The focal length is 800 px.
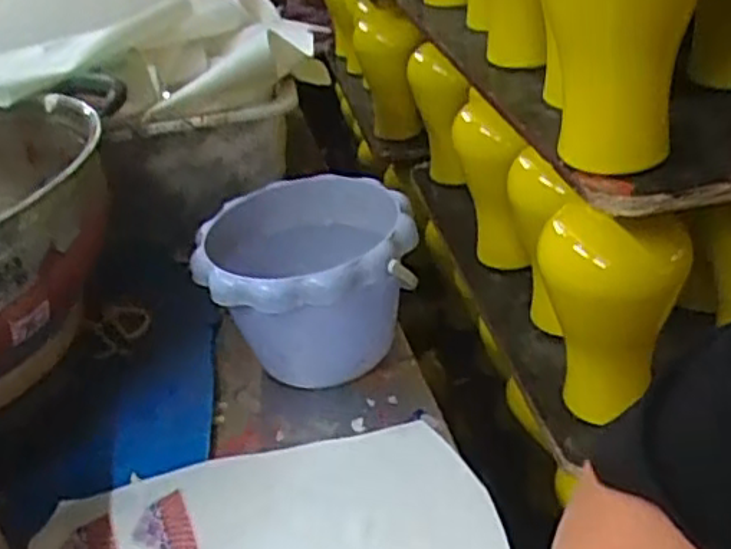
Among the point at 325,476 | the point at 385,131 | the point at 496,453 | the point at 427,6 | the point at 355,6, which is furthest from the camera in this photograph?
the point at 385,131

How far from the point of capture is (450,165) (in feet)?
3.473

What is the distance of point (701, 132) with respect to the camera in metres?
0.517

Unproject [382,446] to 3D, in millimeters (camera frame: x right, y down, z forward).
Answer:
(12, 115, 539)

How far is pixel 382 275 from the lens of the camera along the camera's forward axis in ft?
1.728

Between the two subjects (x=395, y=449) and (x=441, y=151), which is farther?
(x=441, y=151)

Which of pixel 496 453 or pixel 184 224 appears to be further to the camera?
pixel 496 453

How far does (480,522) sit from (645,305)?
194mm

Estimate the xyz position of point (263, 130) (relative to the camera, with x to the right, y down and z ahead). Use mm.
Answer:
(-95, -135, 755)

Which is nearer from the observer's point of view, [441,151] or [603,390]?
[603,390]

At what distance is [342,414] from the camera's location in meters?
0.569

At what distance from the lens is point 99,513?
1.689 ft

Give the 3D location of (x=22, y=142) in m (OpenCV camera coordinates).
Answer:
(-0.279, -0.107, 0.659)

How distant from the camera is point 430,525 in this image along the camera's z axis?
1.570ft

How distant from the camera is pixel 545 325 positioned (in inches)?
28.29

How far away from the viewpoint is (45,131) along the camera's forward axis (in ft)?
2.092

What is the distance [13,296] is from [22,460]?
13.1cm

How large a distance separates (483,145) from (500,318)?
16.5cm

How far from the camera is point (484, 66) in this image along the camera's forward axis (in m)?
0.685

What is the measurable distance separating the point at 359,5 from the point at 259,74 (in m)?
0.465

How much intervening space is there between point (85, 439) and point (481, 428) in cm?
57.8

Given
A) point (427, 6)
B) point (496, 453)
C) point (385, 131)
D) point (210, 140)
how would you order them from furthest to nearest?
point (385, 131) > point (496, 453) > point (427, 6) > point (210, 140)

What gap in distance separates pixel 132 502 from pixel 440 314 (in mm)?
745
